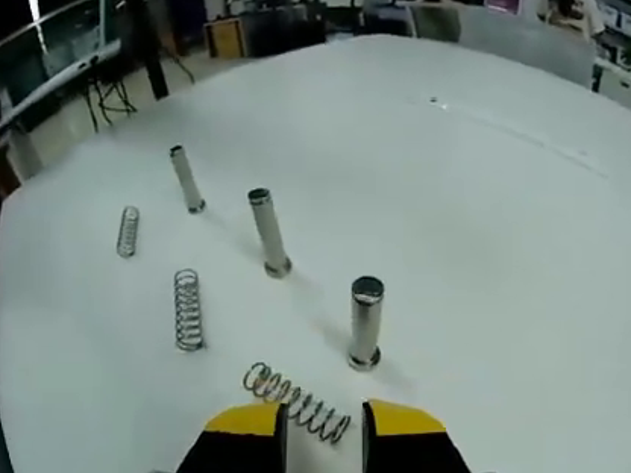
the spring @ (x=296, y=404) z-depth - 135 millimetres
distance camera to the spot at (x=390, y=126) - 346 millimetres
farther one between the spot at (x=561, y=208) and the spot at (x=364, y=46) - The spot at (x=364, y=46)
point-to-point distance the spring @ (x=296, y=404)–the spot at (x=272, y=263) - 86 millimetres
